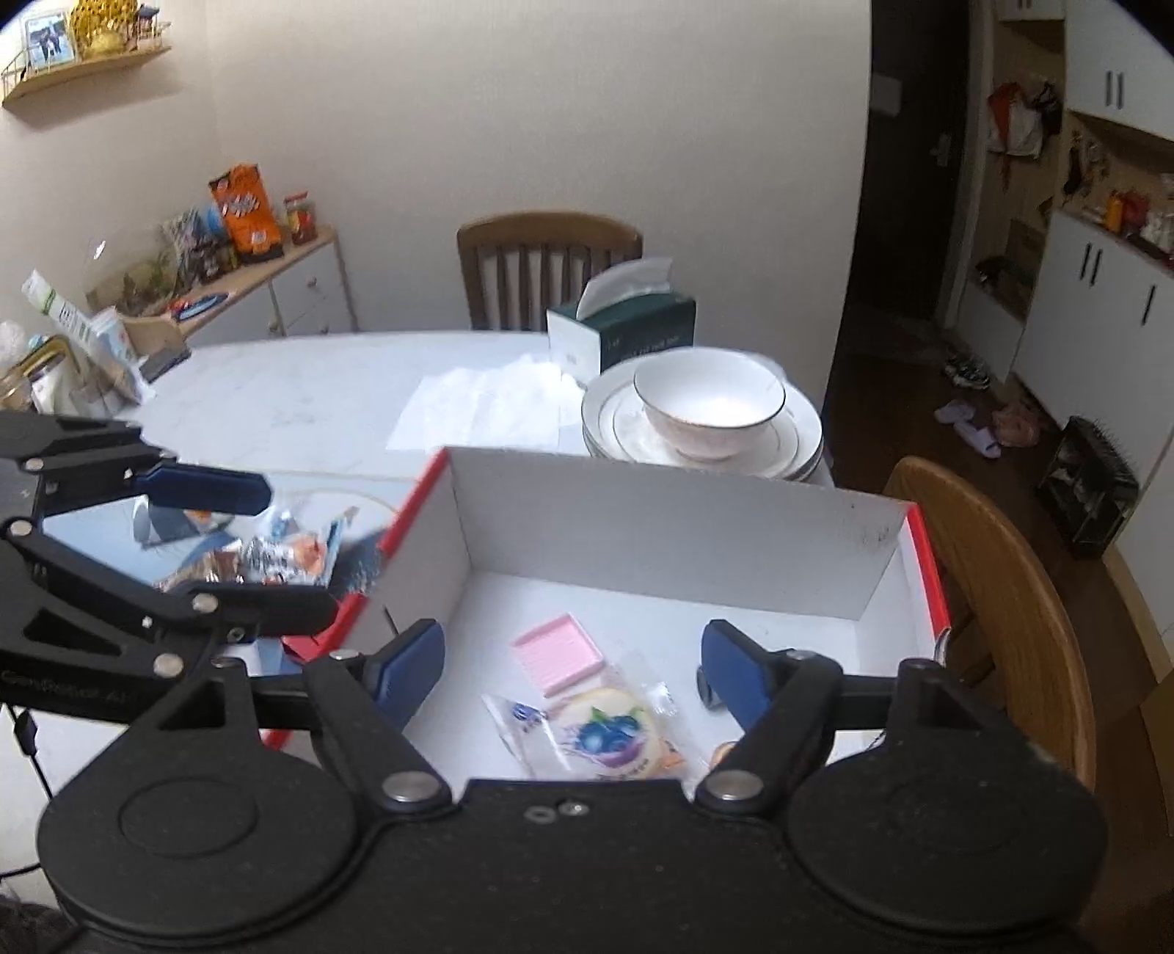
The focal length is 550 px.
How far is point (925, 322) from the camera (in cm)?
247.9
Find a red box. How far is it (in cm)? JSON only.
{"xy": [921, 542], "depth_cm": 24.6}
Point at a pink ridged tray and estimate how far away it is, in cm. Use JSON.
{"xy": [559, 653], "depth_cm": 33.1}
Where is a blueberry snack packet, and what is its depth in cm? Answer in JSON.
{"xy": [605, 738], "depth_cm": 24.3}
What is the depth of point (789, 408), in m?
0.449
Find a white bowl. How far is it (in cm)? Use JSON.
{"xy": [709, 403], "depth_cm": 43.0}
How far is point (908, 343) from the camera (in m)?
2.307
